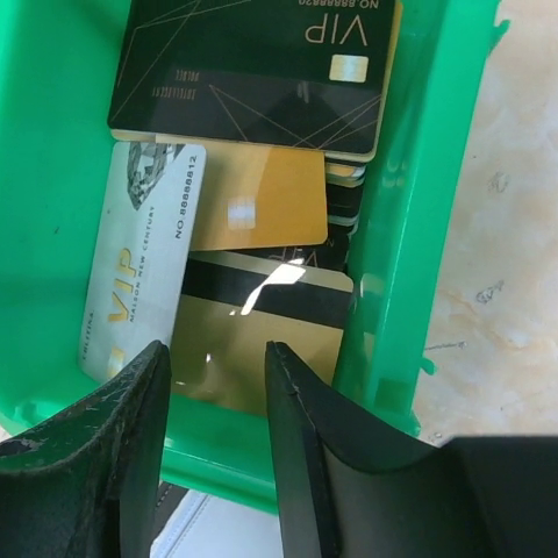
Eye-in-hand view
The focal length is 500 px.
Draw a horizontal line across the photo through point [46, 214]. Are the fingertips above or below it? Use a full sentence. In the photo, the fingertips are below point [46, 214].
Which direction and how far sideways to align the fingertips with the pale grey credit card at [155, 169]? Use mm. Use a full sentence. In the left-right direction, the pale grey credit card at [155, 169] is displaced from the claw by 20mm to the left.
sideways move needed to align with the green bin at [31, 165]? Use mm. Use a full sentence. Relative to the jaws, the side-to-side position of the green bin is 51mm to the left.
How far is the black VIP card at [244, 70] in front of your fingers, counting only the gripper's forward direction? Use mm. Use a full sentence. The gripper's remaining advance to be level with the black VIP card at [244, 70] is 73mm.
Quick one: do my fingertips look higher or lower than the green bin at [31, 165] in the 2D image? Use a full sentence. In the 2D image, the fingertips appear lower than the green bin at [31, 165].
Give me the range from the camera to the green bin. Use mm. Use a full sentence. The green bin is at a depth of 138mm.
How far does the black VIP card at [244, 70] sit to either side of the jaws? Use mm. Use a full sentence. The TCP must translate sideways to align with the black VIP card at [244, 70], by 8mm to the right.
